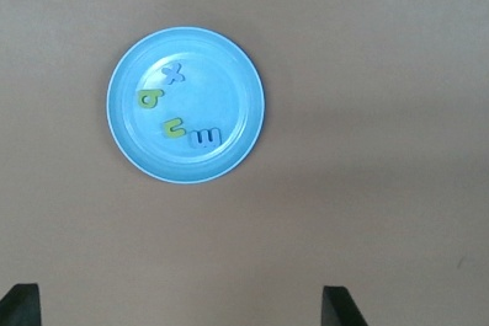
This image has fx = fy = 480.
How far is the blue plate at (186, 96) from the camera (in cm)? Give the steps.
Actual size ≈ 19.9 cm
Opposite edges: (107, 105), (264, 105)
Apparent size = 264 − 107 = 157 px
Depth = focal length × actual size ÷ apparent size = 480 × 19.9 ÷ 157 = 60.8 cm
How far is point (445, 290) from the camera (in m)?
0.676
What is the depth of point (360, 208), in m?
0.655
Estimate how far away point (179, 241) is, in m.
0.654
